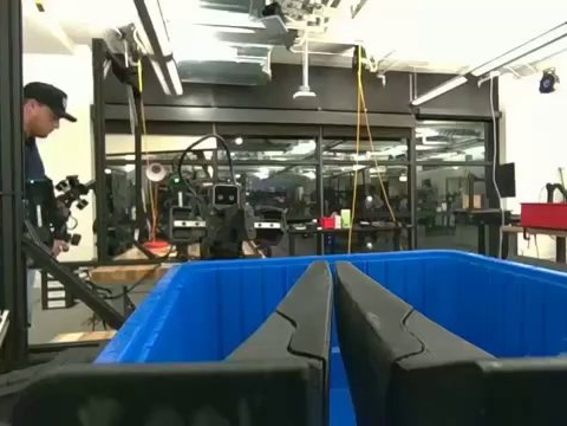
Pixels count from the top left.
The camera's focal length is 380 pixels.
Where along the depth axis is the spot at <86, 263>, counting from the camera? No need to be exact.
1.8 m

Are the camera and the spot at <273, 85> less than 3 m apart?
no

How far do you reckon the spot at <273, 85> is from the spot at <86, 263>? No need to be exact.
3.9 m

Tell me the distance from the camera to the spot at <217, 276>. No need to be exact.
0.5 m

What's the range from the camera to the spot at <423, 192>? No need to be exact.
5.1 m

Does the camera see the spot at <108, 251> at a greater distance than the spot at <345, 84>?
no

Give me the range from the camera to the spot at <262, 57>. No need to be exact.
4.2 m

